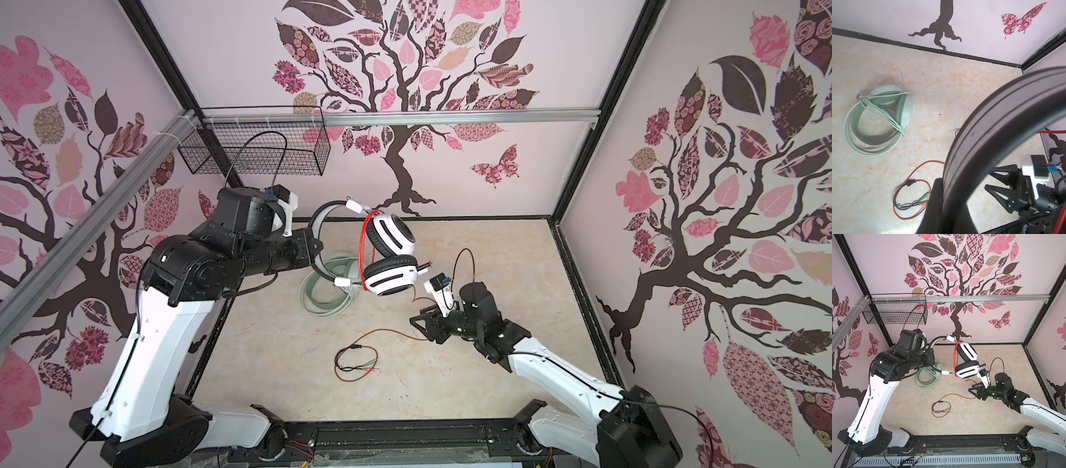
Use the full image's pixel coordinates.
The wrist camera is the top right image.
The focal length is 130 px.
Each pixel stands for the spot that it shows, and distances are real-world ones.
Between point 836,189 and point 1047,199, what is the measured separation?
54.0 cm

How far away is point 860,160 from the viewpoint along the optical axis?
402mm

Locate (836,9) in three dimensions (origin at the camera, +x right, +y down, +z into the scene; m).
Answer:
(-0.395, -0.351, 0.428)

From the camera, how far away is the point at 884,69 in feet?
1.646

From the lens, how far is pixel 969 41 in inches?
25.62

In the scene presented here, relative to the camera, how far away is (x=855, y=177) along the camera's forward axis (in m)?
0.388

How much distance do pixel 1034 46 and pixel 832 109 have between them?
0.994m

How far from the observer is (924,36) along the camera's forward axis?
579mm

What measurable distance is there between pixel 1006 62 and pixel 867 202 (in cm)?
94.2

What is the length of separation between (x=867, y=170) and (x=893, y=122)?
0.161 m

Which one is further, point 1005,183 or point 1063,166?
point 1063,166

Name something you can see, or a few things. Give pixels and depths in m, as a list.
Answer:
- mint-green headset (906,110): 0.399 m

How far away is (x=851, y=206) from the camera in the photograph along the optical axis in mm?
369

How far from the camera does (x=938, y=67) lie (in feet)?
1.969

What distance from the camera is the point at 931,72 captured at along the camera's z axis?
0.579 meters

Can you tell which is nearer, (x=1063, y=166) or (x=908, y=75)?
(x=908, y=75)

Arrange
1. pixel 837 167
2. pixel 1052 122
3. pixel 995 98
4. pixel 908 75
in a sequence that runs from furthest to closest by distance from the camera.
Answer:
pixel 908 75 > pixel 837 167 > pixel 995 98 > pixel 1052 122

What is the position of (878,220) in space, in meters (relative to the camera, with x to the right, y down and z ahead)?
(-0.206, 0.279, 0.385)
